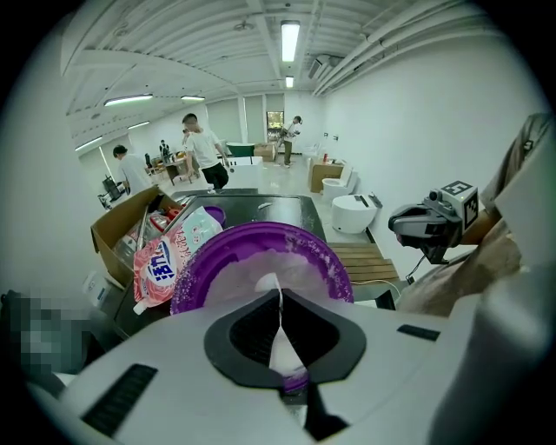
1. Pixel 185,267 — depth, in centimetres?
about 11.6 cm
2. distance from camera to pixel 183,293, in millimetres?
about 106 mm
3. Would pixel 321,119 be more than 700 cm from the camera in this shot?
no
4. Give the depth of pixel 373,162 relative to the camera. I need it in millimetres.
about 1567 mm
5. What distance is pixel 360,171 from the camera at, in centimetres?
about 191.9 cm
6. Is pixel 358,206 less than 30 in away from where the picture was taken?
no
